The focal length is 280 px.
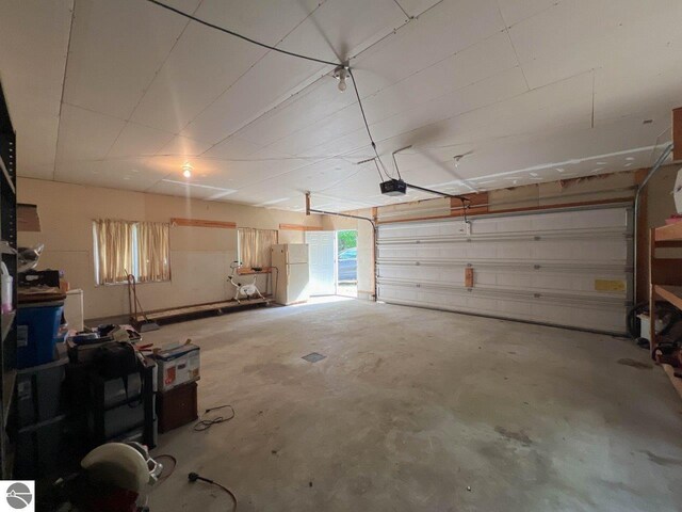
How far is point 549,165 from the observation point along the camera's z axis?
416cm

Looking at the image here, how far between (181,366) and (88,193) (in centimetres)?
480

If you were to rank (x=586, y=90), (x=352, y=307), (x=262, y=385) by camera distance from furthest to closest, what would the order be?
(x=352, y=307), (x=262, y=385), (x=586, y=90)

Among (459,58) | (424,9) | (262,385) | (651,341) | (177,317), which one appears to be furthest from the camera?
(177,317)

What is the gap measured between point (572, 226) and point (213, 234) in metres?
7.47

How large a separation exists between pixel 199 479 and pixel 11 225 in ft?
6.88

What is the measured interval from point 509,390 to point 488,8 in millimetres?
3097

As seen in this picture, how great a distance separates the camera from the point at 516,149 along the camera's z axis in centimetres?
351

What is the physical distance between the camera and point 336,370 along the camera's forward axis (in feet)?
10.8

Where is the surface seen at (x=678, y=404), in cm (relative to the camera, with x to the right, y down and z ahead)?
(301, 133, 247)

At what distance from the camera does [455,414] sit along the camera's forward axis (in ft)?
7.83

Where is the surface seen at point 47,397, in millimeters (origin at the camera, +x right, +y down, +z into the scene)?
(-1871, 900, 1764)

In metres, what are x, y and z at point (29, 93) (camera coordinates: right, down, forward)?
(-2.41, -1.26, 2.14)

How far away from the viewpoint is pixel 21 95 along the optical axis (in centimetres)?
217

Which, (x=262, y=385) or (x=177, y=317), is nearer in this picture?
(x=262, y=385)

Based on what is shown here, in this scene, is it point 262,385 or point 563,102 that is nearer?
point 563,102

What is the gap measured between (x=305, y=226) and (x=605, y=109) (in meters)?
7.26

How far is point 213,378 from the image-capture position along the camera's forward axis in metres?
3.12

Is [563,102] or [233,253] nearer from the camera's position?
[563,102]

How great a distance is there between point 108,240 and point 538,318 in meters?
8.31

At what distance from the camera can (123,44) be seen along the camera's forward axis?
166 centimetres

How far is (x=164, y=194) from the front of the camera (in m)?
5.94

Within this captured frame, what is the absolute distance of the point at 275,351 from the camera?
395 centimetres
